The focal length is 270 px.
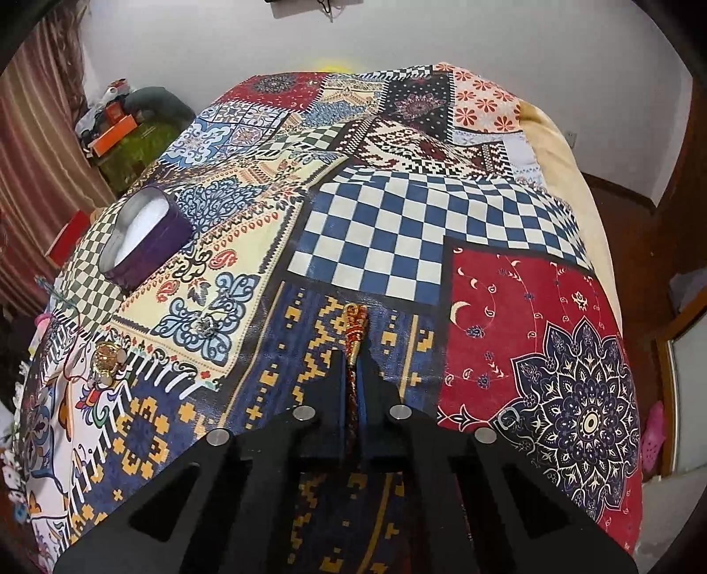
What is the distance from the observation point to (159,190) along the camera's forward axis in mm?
206

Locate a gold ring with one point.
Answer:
(107, 355)

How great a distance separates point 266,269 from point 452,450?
0.402 ft

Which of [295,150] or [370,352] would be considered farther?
[295,150]

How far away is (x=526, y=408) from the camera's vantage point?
10.2 cm

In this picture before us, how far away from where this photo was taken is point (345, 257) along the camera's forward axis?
0.15 meters

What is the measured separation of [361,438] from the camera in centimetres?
7.0

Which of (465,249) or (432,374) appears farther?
(465,249)

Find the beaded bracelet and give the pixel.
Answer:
(355, 327)

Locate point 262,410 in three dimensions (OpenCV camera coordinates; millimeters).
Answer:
(-34, 50, 104)

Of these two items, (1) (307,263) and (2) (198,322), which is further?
(1) (307,263)

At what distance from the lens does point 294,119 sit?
444 millimetres

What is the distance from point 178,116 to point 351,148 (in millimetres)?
1613

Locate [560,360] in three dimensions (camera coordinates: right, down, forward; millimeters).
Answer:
(116, 36, 109)

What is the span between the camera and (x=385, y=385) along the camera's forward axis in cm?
9.2

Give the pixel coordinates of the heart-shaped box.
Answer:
(146, 234)

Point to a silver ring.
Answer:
(207, 326)

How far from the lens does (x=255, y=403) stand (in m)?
0.11

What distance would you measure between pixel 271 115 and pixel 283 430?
1.800 ft

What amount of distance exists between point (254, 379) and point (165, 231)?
154 millimetres

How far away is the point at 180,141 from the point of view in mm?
393
